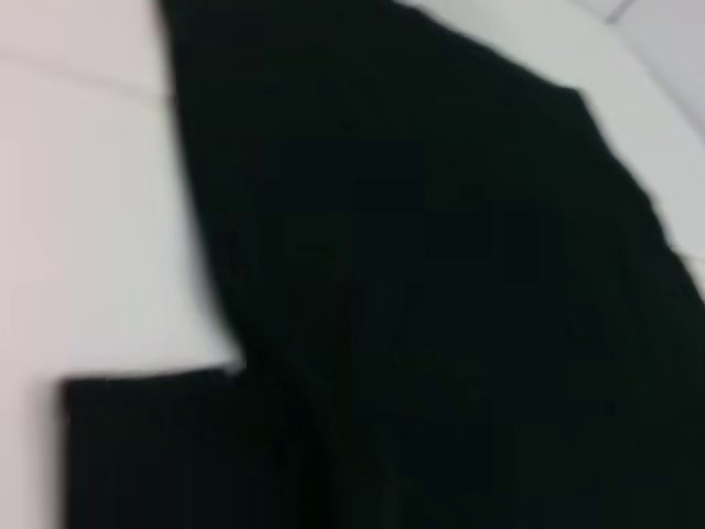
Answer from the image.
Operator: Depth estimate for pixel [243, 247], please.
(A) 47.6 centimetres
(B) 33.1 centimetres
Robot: B
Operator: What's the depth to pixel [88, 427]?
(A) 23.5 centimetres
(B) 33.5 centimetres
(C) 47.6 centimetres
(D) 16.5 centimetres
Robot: A
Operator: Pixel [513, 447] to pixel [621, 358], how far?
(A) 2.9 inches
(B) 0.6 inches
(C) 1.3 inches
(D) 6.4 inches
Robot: D
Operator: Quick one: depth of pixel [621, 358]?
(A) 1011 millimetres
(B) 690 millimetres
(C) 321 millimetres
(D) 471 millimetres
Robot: D
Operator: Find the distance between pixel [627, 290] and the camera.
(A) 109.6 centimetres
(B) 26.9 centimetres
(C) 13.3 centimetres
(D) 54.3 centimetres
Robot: D
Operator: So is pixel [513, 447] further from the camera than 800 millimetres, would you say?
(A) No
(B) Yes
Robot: A
